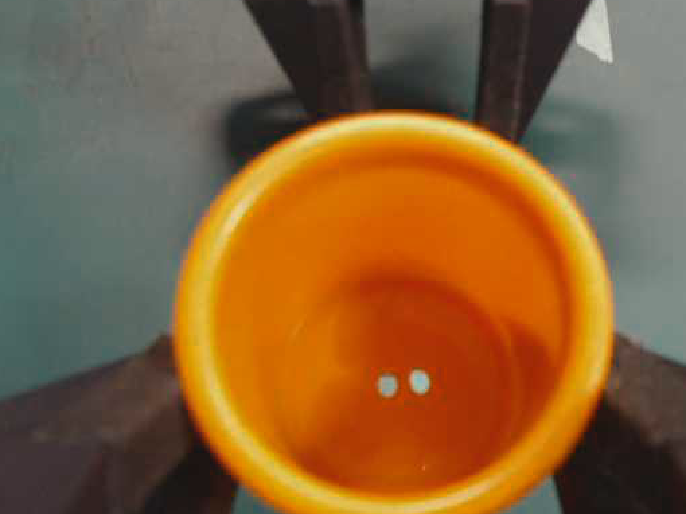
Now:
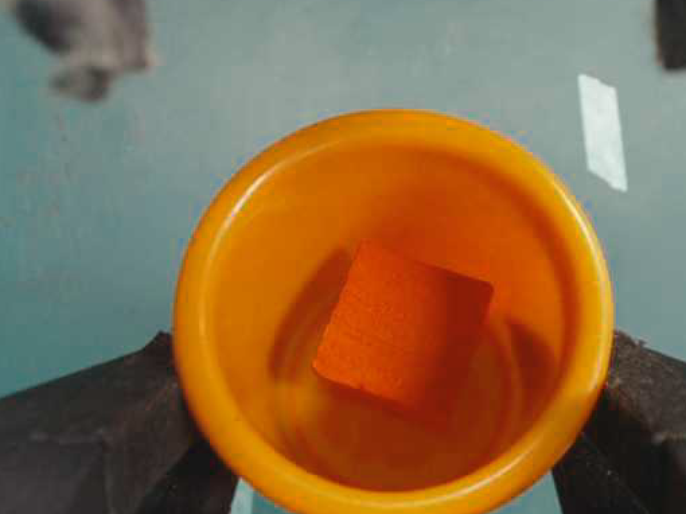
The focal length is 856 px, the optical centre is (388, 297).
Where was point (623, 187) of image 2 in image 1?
[610, 59]
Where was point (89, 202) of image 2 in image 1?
[110, 72]
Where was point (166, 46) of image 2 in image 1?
out of view
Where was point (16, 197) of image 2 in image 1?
[43, 67]
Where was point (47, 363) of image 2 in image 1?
[68, 210]
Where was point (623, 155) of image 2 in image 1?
[609, 33]
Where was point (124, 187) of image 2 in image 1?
[143, 59]
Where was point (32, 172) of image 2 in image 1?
[58, 47]
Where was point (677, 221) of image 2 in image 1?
[660, 89]
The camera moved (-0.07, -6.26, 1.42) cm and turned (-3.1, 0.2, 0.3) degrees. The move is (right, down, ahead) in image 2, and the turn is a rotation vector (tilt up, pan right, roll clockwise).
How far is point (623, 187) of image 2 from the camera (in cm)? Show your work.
Same point in image 1: (610, 59)
Lens distortion: small
Corrected for the turn = (610, 59) rotated by (3.1, -0.2, -0.3) degrees = (609, 7)
Shift in y = 7 - 187 = -180 px
Pixels from centre = 7 - 297 = -290 px
Depth = (focal length * move down - pixels from centre * move ahead) / shift = (856 * (-6.26) - (-290) * 1.42) / (-180) = (-5358.56 - (-411.8)) / (-180) = -4946.76 / (-180) = 27.5 cm
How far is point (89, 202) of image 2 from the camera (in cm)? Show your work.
Same point in image 1: (110, 72)
Lens distortion: small
Corrected for the turn = (110, 72) rotated by (3.1, -0.2, -0.3) degrees = (101, 23)
Shift in y = 23 - 202 = -179 px
Pixels from centre = 23 - 297 = -274 px
Depth = (focal length * move down - pixels from centre * move ahead) / shift = (856 * (-6.26) - (-274) * 1.42) / (-179) = (-5358.56 - (-389.08)) / (-179) = -4969.48 / (-179) = 27.8 cm
